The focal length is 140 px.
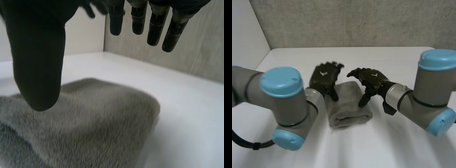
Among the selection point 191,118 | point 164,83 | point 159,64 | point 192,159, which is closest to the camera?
point 192,159

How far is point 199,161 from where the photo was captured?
19.9 centimetres

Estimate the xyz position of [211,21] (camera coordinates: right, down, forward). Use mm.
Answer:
(383, -232, 519)

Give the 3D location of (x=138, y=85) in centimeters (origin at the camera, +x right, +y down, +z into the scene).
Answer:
(9.2, 1.0, 45.6)

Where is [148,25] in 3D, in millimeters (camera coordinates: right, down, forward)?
(191, -290, 701)

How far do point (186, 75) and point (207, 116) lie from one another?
32.3 centimetres

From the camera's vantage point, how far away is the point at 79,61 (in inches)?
26.52

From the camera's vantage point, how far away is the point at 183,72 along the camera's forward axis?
2.070 feet

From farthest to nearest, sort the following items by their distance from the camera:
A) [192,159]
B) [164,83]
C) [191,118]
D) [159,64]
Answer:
[159,64]
[164,83]
[191,118]
[192,159]

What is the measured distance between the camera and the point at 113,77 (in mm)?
515

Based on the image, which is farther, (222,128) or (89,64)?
(89,64)

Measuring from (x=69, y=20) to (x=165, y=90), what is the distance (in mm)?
603

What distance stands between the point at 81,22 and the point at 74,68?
349 millimetres

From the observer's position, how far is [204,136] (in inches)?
9.78

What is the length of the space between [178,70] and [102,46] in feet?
1.691

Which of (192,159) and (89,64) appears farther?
(89,64)

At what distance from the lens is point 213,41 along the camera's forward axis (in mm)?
528

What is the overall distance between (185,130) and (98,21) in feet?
2.595

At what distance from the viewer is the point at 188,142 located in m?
0.233

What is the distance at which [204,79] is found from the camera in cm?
57.1

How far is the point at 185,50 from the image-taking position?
605 millimetres

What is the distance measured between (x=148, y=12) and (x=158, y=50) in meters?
0.196
